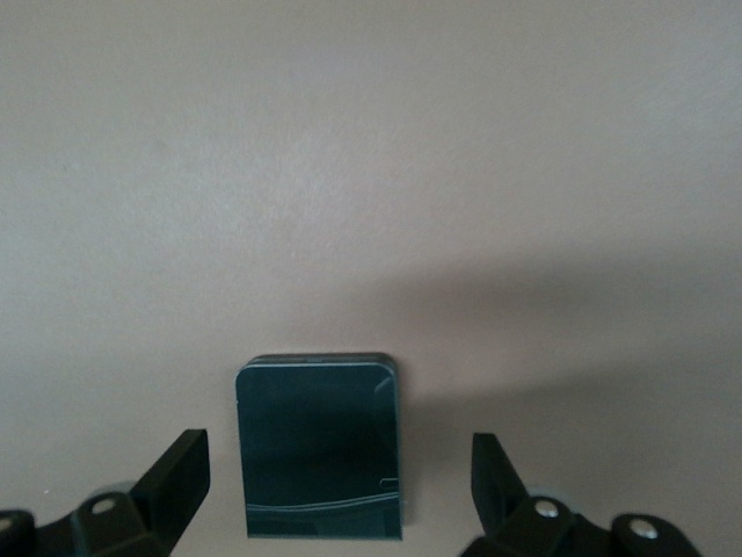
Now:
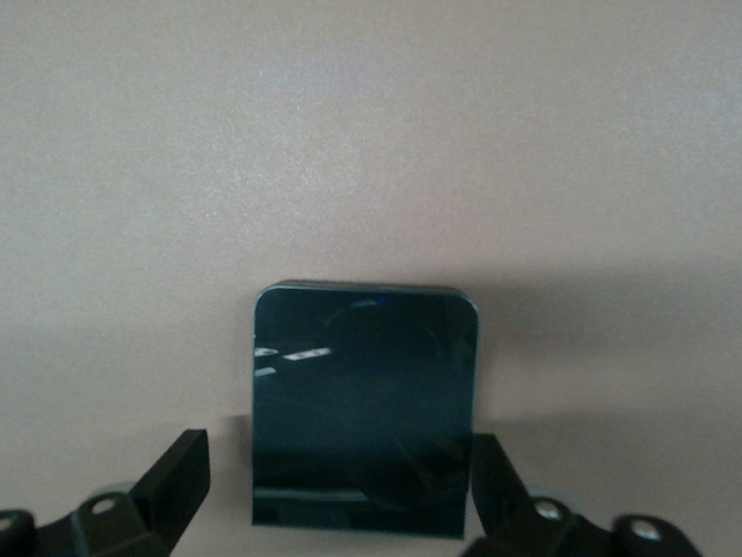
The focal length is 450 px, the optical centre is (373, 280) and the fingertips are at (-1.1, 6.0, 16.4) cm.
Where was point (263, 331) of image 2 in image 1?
[243, 395]
